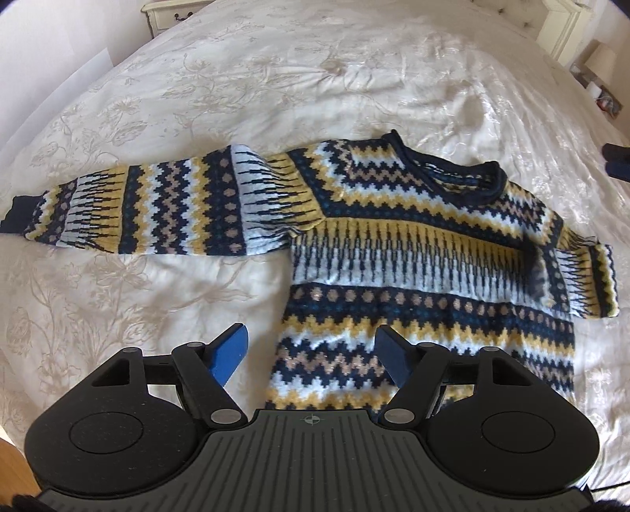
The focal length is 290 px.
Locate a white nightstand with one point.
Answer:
(177, 15)

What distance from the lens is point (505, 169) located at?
0.385m

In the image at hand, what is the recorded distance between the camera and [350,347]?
9.95 inches

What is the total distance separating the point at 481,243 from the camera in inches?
12.67

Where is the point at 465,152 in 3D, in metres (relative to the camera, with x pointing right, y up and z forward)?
(0.240, 0.172, 0.389)

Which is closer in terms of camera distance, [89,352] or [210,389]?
[210,389]

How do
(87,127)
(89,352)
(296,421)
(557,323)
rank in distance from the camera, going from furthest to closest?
(87,127)
(557,323)
(89,352)
(296,421)

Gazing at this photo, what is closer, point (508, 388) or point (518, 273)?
point (508, 388)

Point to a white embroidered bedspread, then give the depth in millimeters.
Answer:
[275,79], 423 millimeters

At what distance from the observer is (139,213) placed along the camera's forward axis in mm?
288

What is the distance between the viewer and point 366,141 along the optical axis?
37.1 centimetres

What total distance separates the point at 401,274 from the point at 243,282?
158mm

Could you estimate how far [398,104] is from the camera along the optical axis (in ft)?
1.390

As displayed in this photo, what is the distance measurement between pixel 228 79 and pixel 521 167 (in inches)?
21.00

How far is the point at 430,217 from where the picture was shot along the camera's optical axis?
32.9 cm

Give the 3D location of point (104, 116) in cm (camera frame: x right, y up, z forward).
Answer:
(-33.8, 23.8, 34.4)

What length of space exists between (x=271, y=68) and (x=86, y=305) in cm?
47.2

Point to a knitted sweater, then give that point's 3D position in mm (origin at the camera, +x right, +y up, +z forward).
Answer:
(414, 252), at (110, 11, 302)

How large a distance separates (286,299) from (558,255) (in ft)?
1.293

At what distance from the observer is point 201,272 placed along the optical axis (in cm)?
27.9
